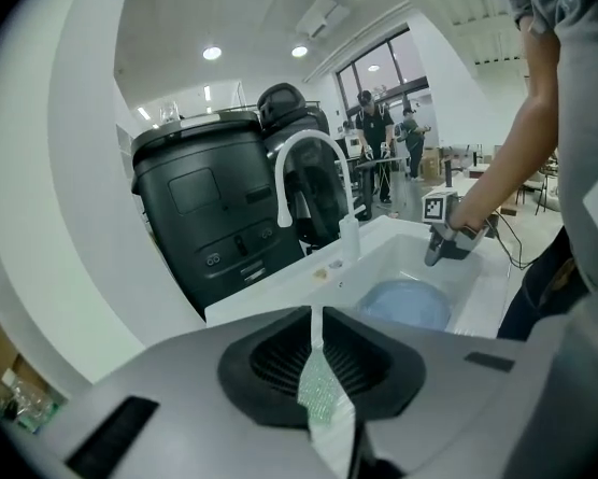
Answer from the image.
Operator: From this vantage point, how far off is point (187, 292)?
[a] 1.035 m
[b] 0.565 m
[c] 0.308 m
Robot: b
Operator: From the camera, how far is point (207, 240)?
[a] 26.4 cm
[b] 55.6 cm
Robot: b
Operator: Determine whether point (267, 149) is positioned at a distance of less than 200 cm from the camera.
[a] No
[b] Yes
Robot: b
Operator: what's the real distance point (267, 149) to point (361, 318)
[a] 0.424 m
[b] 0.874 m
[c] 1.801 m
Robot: b
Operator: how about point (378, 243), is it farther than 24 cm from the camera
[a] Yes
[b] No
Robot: a
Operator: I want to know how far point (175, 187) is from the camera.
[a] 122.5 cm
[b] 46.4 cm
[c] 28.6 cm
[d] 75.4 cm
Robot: b
